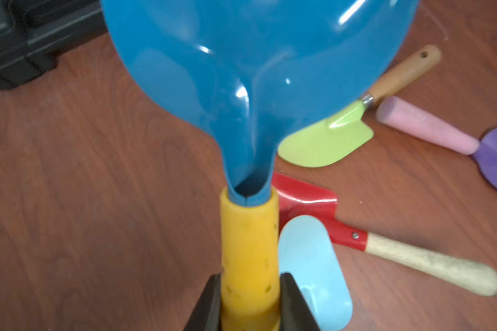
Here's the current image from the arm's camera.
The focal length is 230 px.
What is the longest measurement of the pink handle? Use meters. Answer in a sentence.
I'd guess 0.109m.

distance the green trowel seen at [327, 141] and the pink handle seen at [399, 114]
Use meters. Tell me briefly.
Around 0.068m.

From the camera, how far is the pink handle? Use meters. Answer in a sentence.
The depth is 0.212m.

